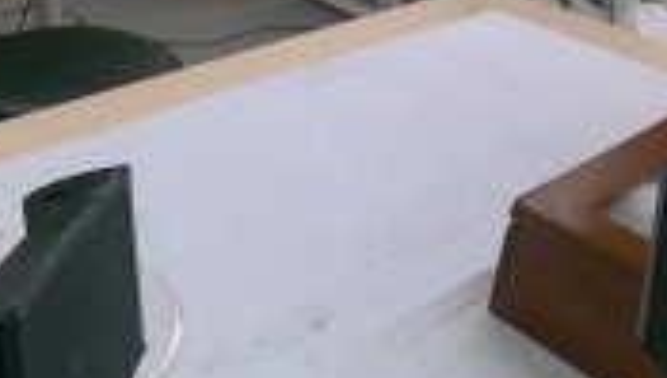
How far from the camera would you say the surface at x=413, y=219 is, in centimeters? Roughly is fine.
44 cm
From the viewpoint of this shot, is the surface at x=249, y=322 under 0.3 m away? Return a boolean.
False
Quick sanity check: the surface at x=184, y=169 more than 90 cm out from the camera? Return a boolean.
False
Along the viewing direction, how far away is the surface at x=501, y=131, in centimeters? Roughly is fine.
54 cm
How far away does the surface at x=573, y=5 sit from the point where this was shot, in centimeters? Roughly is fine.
247 cm
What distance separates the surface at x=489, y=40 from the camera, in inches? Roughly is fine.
27 in
